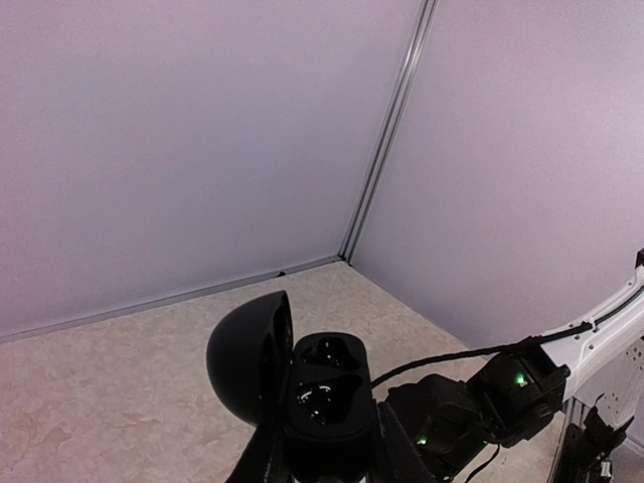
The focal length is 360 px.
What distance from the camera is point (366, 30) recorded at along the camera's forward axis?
0.681 metres

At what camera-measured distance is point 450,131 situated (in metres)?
0.800

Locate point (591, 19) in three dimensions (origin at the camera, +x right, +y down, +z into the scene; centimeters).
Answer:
(58.8, -48.8, 51.2)

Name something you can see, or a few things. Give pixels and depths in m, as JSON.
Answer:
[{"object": "charging case", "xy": [327, 397], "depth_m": 0.083}]

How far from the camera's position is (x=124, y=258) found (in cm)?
54.7

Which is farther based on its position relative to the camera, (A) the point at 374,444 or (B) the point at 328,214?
(B) the point at 328,214

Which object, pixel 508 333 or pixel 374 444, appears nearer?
pixel 374 444

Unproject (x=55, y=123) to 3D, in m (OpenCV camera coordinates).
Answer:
(-0.359, -0.160, 0.365)

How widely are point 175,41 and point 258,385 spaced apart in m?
0.527

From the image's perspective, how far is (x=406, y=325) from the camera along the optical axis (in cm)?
77.4

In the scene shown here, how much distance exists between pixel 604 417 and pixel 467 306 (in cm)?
44.9

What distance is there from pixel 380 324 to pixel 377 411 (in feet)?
2.299

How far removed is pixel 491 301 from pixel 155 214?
75.1 centimetres

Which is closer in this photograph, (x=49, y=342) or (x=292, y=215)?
(x=49, y=342)

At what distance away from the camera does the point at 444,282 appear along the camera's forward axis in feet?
2.842

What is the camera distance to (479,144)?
0.757 metres

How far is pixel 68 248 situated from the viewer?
0.459 m

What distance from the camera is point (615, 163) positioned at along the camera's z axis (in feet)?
1.813
